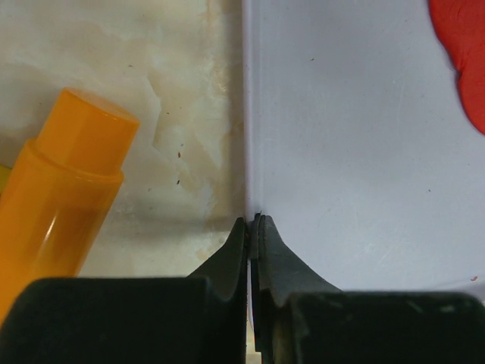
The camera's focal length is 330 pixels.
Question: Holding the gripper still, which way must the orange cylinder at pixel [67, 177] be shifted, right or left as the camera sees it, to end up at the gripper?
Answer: Right

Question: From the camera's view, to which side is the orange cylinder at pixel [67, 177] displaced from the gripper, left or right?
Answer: Left

